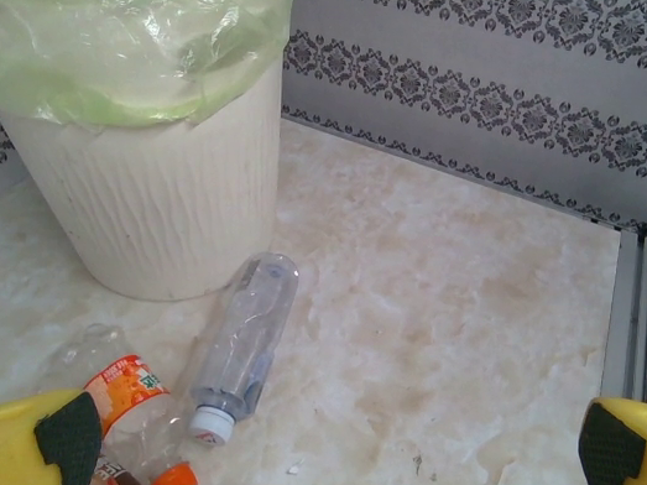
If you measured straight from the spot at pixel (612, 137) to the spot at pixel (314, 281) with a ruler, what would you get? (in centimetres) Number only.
42.2
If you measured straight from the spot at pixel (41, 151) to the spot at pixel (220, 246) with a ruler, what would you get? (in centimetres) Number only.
16.8
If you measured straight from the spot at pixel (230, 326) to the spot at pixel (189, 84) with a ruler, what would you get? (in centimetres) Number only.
20.6
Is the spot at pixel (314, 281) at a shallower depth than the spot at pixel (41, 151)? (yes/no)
No
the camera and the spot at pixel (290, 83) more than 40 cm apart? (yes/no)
Yes
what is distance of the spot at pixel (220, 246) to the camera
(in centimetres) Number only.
46.6
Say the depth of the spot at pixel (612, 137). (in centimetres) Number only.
60.3
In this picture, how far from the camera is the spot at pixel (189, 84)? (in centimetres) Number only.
32.3
